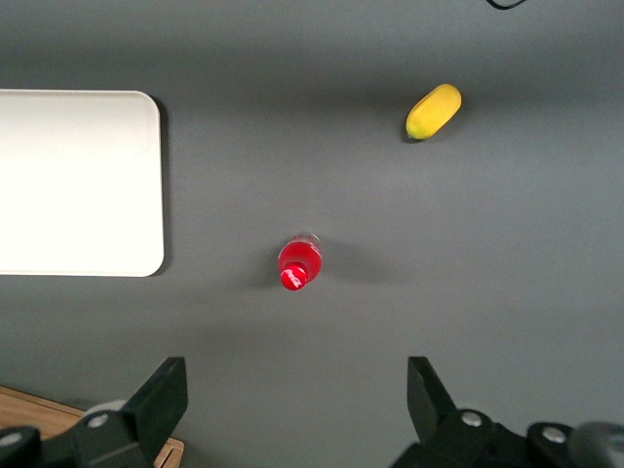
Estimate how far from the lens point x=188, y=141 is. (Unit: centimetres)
About 54.4 centimeters from the camera.
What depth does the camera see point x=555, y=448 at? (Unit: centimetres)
Maybe 8.4 centimeters.
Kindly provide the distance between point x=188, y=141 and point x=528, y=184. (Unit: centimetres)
~50.4 centimeters
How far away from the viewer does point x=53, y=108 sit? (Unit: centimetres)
About 53.7 centimeters.
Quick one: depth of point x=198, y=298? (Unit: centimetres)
About 56.9 centimeters from the camera.
